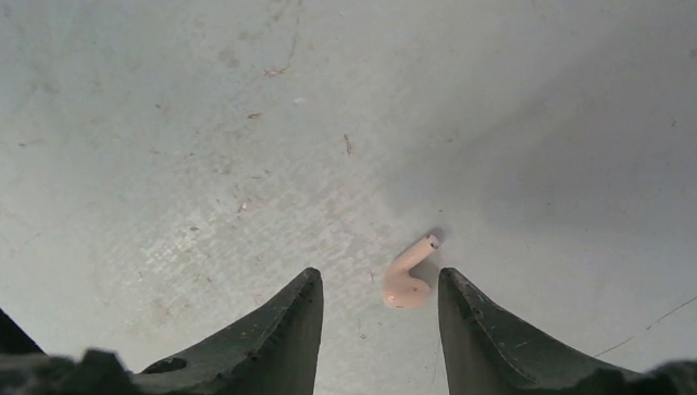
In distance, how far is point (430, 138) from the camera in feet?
0.517

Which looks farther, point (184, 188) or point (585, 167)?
point (184, 188)

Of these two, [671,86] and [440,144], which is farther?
[440,144]

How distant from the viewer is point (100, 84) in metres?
0.196

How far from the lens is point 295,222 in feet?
0.620

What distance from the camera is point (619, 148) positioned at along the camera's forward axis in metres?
0.138

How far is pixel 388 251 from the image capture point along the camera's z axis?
0.180 meters

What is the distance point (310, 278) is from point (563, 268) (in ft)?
0.294

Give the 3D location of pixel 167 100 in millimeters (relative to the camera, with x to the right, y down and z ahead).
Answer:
(-69, -37, 188)

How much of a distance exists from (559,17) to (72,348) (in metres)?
0.297

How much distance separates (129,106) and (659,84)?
0.188 metres

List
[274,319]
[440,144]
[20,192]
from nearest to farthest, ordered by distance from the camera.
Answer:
[274,319] → [440,144] → [20,192]

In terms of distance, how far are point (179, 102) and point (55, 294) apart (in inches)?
5.86

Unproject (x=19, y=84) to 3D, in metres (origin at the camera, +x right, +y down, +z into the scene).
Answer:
(-0.140, -0.048, 0.211)

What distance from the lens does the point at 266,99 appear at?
173 millimetres

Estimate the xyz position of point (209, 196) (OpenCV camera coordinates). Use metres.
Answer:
(-0.057, 0.000, 0.199)

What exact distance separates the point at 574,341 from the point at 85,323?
0.813ft

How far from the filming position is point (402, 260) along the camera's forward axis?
0.577 ft

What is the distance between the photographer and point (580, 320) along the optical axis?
0.535 feet

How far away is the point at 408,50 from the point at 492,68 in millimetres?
27

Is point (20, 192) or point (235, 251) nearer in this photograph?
point (235, 251)

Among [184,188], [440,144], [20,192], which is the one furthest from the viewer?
[20,192]

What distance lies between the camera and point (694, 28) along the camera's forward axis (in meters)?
0.121
